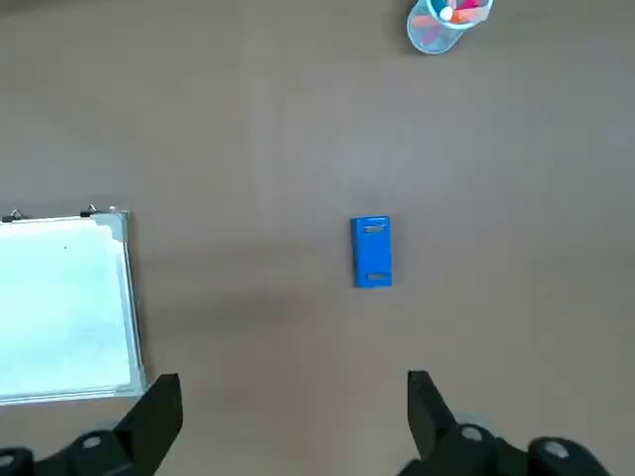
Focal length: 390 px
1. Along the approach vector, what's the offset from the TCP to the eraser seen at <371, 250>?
16.8 in.
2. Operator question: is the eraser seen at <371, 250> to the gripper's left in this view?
No.
